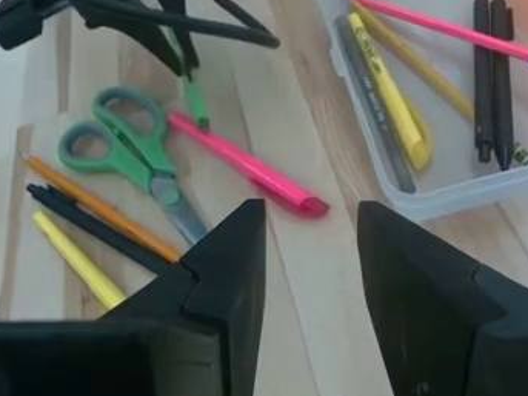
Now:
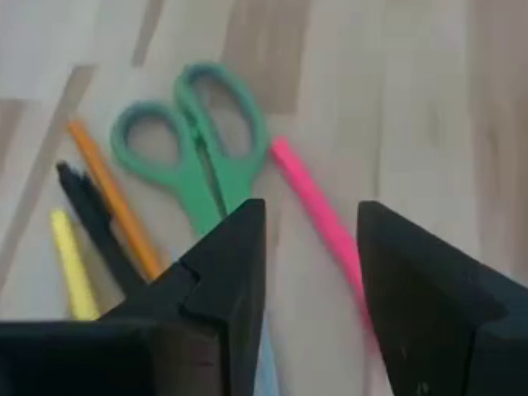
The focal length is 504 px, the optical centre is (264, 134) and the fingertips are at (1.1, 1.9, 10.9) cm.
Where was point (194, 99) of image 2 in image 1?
[109, 112]
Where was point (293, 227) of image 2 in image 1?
[198, 159]
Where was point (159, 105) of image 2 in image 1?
[85, 124]
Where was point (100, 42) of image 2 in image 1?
[32, 109]
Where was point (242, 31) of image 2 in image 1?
[128, 65]
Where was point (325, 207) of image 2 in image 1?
[218, 141]
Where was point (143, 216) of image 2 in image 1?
[97, 191]
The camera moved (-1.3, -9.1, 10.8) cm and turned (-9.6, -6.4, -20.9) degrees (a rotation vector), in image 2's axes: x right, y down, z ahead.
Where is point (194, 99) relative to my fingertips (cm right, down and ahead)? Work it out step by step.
Match in image 1: (109, 112)
Lens distortion: small
Corrected for the turn = (109, 112) rotated by (9.6, 6.4, 20.9) degrees = (197, -15)
Parallax in y = -15 − 99 = -114 px
Pixels from centre = -15 − 134 = -149 px
Depth = (focal length × move down − pixels from centre × move ahead) / parallax = (504 × (-9.1) − (-149) × 10.8) / (-114) = (-4586.4 − (-1609.2)) / (-114) = -2977.2 / (-114) = 26.1 cm
Right of the camera = (x − centre x) × depth / focal length = (194 − 264) × 26.1 / 504 = -3.6 cm
Down from the camera = (y − centre y) × depth / focal length = (99 − 134) × 26.1 / 504 = -1.8 cm
Offset = (right, down, depth) − fingertips = (-3.6, -1.8, 26.1) − (1.1, 1.9, 10.9) = (-4.7, -3.7, 15.2) cm
Is that point where the fingertips would close? no
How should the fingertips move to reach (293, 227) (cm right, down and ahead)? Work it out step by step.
Match in image 1: (198, 159)
Lens distortion: small
Corrected for the turn = (198, 159) rotated by (9.6, 6.4, 20.9) degrees = (264, 61)
Parallax in y = 61 − 227 = -166 px
Pixels from centre = 61 − 134 = -73 px
Depth = (focal length × move down − pixels from centre × move ahead) / parallax = (504 × (-9.1) − (-73) × 10.8) / (-166) = (-4586.4 − (-788.4)) / (-166) = -3798 / (-166) = 22.9 cm
Right of the camera = (x − centre x) × depth / focal length = (293 − 264) × 22.9 / 504 = 1.3 cm
Down from the camera = (y − centre y) × depth / focal length = (227 − 134) × 22.9 / 504 = 4.2 cm
Offset = (right, down, depth) − fingertips = (1.3, 4.2, 22.9) − (1.1, 1.9, 10.9) = (0.2, 2.3, 12.0) cm
Is that point where the fingertips would close? no
